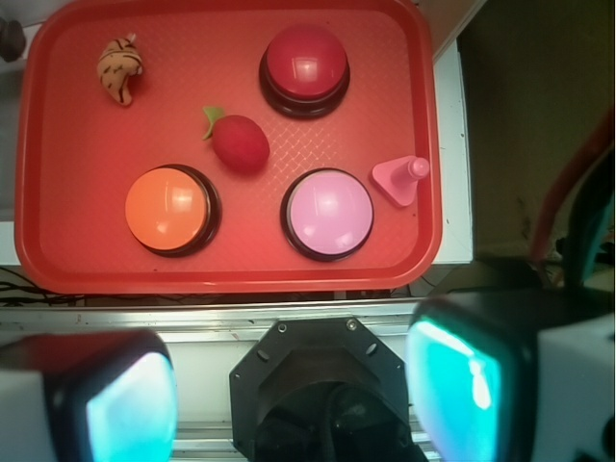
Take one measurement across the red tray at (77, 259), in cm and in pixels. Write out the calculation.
Real span ≈ 40.9 cm
Edge pixels: (18, 147), (438, 147)
Span in pixels = 438 - 18 = 420 px
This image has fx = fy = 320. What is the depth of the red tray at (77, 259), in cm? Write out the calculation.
Distance = focal length · real span / span in pixels = 320 · 40.9 / 420 = 31.2 cm
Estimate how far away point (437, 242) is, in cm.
29.4
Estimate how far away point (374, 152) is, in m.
0.31
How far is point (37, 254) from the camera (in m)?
0.30
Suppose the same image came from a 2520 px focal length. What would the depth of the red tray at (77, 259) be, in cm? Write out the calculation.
Distance = focal length · real span / span in pixels = 2520 · 40.9 / 420 = 245.4 cm
